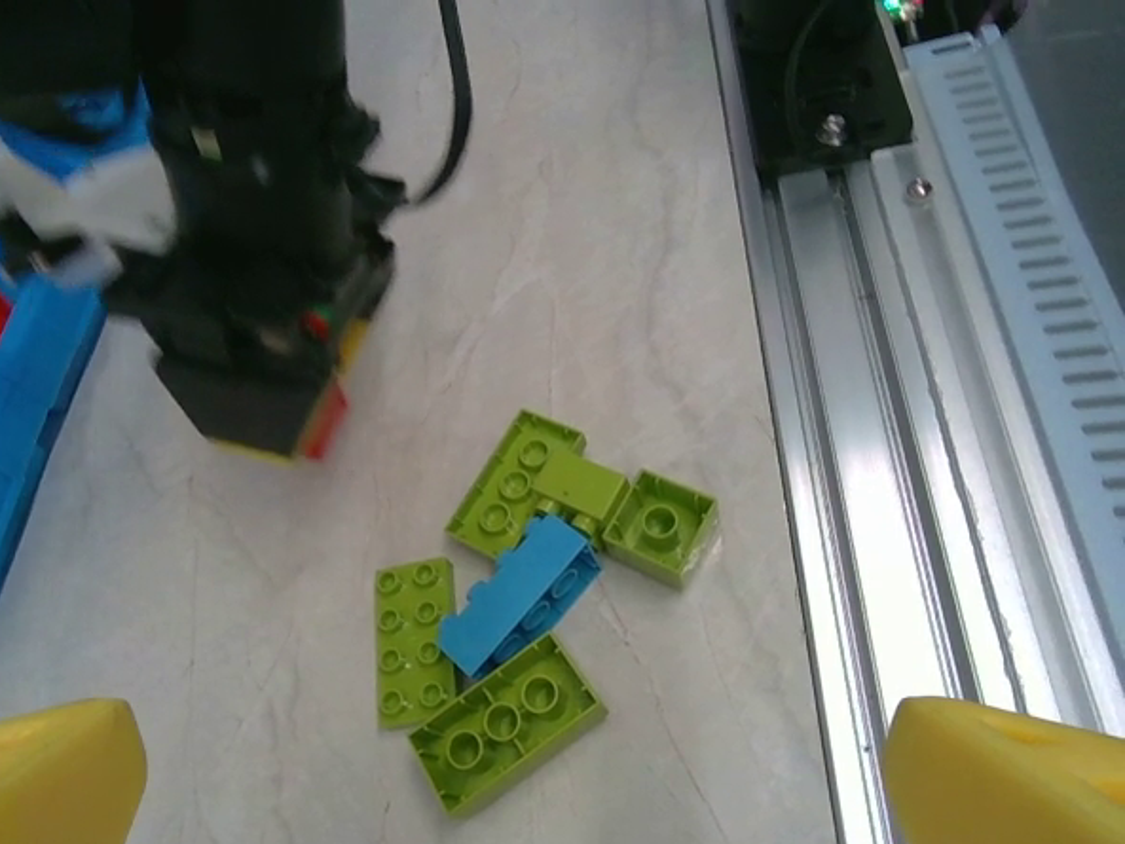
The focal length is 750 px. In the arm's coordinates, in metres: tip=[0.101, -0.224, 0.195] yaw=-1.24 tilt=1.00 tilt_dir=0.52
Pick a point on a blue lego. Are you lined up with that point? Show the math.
Blue lego: at (545, 573)
Where the gripper would land if lowered straight down: (666, 827)
Offset right in the image: about -0.031 m
Offset up in the image: about 0.080 m
Image right, in the arm's axes = (cos(yaw), sin(yaw)) = (cos(-1.24), sin(-1.24)) = (0.325, -0.946)
Image up, in the arm's axes = (-sin(yaw), cos(yaw)) = (0.946, 0.325)
Move = offset right * image right + offset up * image up = -0.031 * (0.325, -0.946) + 0.080 * (0.946, 0.325) = (0.066, 0.055) m
Goal = tip + move = (0.101, -0.224) + (0.066, 0.055) = (0.167, -0.169) m
Distance to move = sqrt(0.066^2 + 0.055^2) = 0.086 m
Lined up (within 0.02 m)? 0.086 >= 0.02, so no
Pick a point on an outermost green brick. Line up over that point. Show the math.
Outermost green brick: at (659, 532)
Where the gripper would land if lowered straight down: (666, 827)
Offset right in the image: about 0.009 m
Offset up in the image: about 0.098 m
Image right, in the arm's axes = (cos(yaw), sin(yaw)) = (cos(-1.24), sin(-1.24)) = (0.325, -0.946)
Image up, in the arm's axes = (-sin(yaw), cos(yaw)) = (0.946, 0.325)
Move = offset right * image right + offset up * image up = 0.009 * (0.325, -0.946) + 0.098 * (0.946, 0.325) = (0.096, 0.023) m
Goal = tip + move = (0.101, -0.224) + (0.096, 0.023) = (0.197, -0.201) m
Distance to move = sqrt(0.096^2 + 0.023^2) = 0.099 m
Lined up before moving (within 0.02 m)? 0.099 >= 0.02, so no
